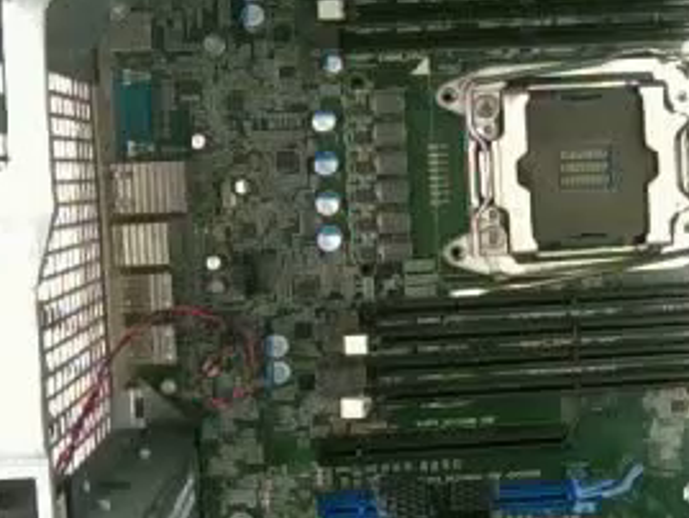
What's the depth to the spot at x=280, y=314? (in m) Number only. 0.363
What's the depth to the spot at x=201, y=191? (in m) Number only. 0.360
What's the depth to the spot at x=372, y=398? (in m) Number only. 0.357
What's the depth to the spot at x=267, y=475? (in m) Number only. 0.369
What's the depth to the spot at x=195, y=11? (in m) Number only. 0.355
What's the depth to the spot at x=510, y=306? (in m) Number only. 0.360
